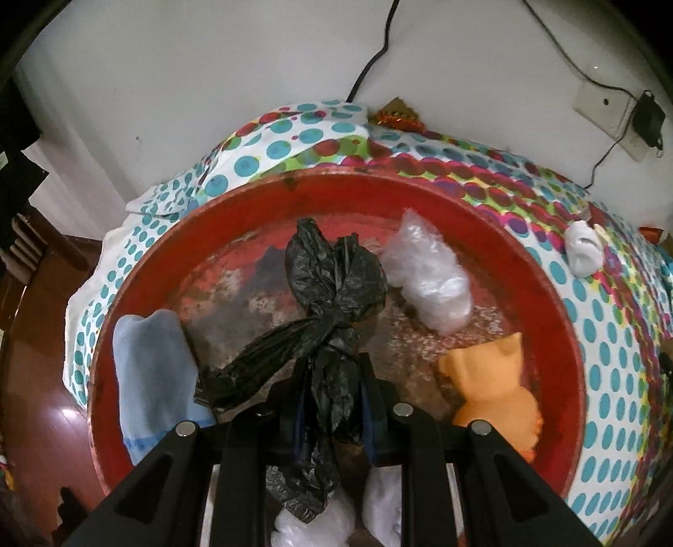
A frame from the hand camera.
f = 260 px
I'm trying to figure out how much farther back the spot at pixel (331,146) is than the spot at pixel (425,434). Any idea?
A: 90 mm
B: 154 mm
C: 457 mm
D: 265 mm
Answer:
B
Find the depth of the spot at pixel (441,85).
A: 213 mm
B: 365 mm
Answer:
A
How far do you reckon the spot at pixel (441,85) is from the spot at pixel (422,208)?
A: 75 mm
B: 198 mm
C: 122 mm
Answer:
B
